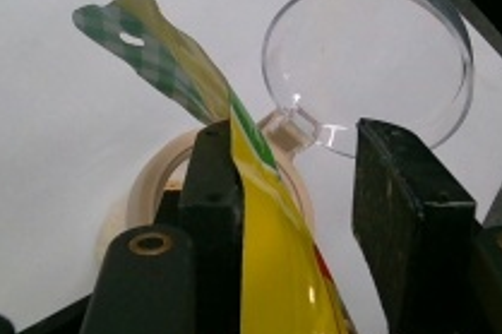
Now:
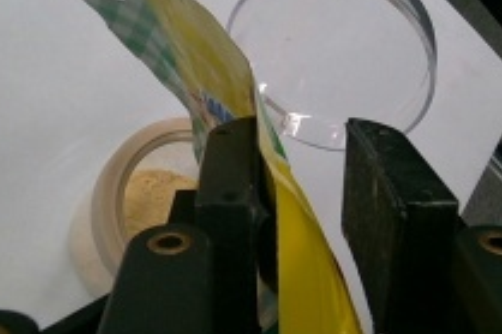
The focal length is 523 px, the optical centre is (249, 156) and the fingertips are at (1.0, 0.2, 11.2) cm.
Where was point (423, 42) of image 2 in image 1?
[460, 49]
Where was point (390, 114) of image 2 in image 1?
[424, 124]
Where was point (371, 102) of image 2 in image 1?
[405, 111]
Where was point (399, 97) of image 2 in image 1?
[435, 107]
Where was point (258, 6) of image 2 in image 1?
[294, 20]
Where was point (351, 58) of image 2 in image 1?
[386, 68]
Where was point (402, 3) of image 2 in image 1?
[438, 11]
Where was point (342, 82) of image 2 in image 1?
[378, 94]
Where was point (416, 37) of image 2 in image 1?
[453, 44]
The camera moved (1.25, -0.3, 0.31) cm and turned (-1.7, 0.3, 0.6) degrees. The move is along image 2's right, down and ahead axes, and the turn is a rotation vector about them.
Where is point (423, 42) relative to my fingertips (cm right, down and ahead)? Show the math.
Match in image 1: (460, 49)
Lens distortion: small
Corrected for the turn = (460, 49) rotated by (1.7, -0.3, -0.6) degrees = (457, 31)
Shift in x = 457 − 423 = 34 px
Pixels from centre = 457 − 249 = 208 px
Depth = (focal length × move right − pixels from centre × move ahead) / shift = (523 × 1.25 − 208 × 0.31) / 34 = (653.75 − 64.48) / 34 = 589.27 / 34 = 17.3 cm
Right of the camera = (x − centre x) × depth / focal length = (423 − 249) × 17.3 / 523 = 5.8 cm
Down from the camera = (y − centre y) × depth / focal length = (42 − 156) × 17.3 / 523 = -3.8 cm
From the fingertips = (right, down, depth) − fingertips = (5.8, -3.8, 17.3) − (1.0, 0.2, 11.2) = (4.8, -4.0, 6.1) cm
Would closing now pinch that exact spot? no
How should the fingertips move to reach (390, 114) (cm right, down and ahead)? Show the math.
Match in image 1: (424, 124)
Lens distortion: small
Corrected for the turn = (424, 124) rotated by (1.7, -0.3, -0.6) degrees = (421, 107)
Shift in x = 421 − 390 = 31 px
Pixels from centre = 421 − 249 = 172 px
Depth = (focal length × move right − pixels from centre × move ahead) / shift = (523 × 1.25 − 172 × 0.31) / 31 = (653.75 − 53.32) / 31 = 600.43 / 31 = 19.4 cm
Right of the camera = (x − centre x) × depth / focal length = (390 − 249) × 19.4 / 523 = 5.2 cm
Down from the camera = (y − centre y) × depth / focal length = (114 − 156) × 19.4 / 523 = -1.6 cm
From the fingertips = (right, down, depth) − fingertips = (5.2, -1.6, 19.4) − (1.0, 0.2, 11.2) = (4.2, -1.8, 8.2) cm
Would closing now pinch that exact spot? no
